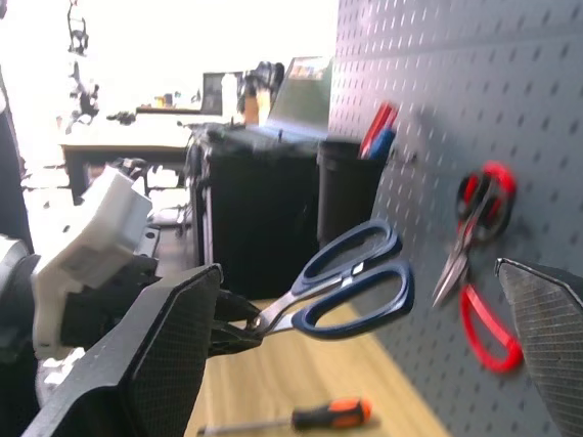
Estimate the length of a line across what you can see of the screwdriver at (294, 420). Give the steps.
Actual size ≈ 18.3 cm
Opposite edges: (196, 434), (370, 410)
Size in the image = √((370 − 196)² + (434 − 410)²) = 176 px
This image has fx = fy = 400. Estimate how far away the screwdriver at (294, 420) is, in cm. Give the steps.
Depth = focal length × actual size / size in the image = 400 × 18.3 / 176 = 41.6 cm
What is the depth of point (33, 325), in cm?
19.9
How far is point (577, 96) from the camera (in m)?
0.260
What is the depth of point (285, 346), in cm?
56.6
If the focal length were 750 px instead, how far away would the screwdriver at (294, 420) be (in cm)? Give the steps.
Depth = focal length × actual size / size in the image = 750 × 18.3 / 176 = 78.0 cm
